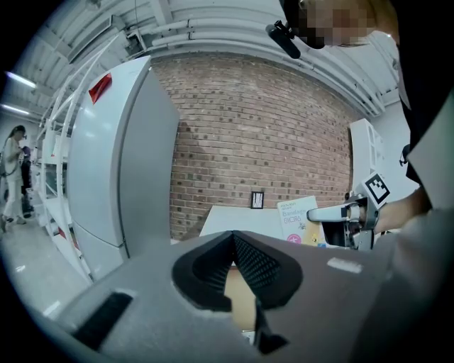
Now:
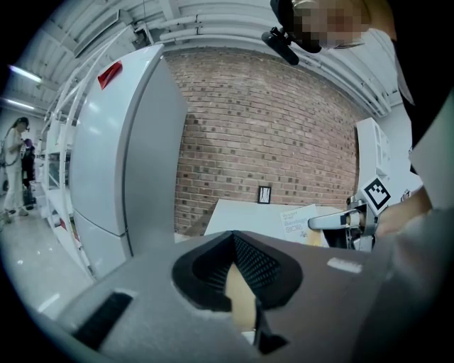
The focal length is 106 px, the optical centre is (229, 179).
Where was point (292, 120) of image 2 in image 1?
[284, 125]
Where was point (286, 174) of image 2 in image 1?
[279, 179]
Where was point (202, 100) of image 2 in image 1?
[194, 107]
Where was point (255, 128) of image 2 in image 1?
[247, 134]
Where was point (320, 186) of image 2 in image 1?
[314, 189]
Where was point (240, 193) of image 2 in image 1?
[234, 199]
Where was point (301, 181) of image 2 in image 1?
[294, 185]
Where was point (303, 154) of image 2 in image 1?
[295, 159]
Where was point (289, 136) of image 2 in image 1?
[281, 141]
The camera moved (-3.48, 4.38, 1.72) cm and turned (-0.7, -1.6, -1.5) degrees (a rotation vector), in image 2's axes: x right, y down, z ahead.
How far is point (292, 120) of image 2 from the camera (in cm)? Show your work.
Same point in image 1: (284, 125)
Lens distortion: too large to triangulate
Depth: about 87.3 cm
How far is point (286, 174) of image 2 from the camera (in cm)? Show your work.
Same point in image 1: (279, 179)
Lens distortion: small
With the camera's turn undone = (279, 179) rotated by (0.7, 1.6, 1.5) degrees = (283, 179)
Disparity in y = 179 - 174 = 5 px, too small to triangulate
Depth: about 89.7 cm
